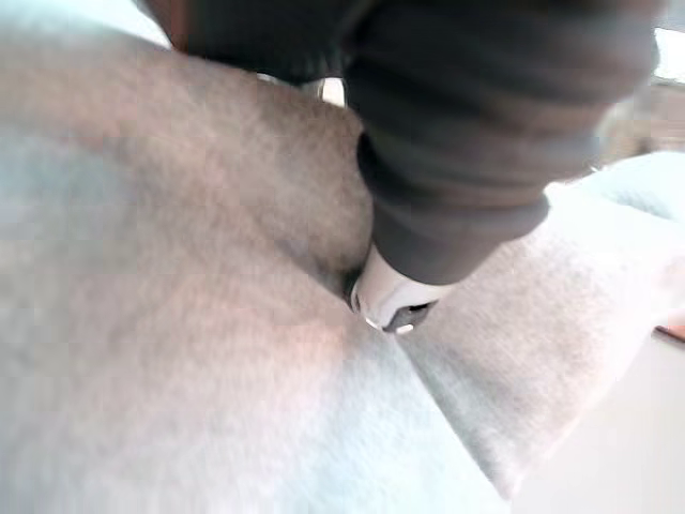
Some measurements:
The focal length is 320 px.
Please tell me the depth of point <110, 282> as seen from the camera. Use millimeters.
83 mm
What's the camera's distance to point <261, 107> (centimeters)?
8.8 cm
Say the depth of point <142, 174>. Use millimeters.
91 mm
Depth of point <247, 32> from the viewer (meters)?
0.075 m
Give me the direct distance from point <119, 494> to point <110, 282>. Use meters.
0.048 m
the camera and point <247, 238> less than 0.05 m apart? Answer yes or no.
No
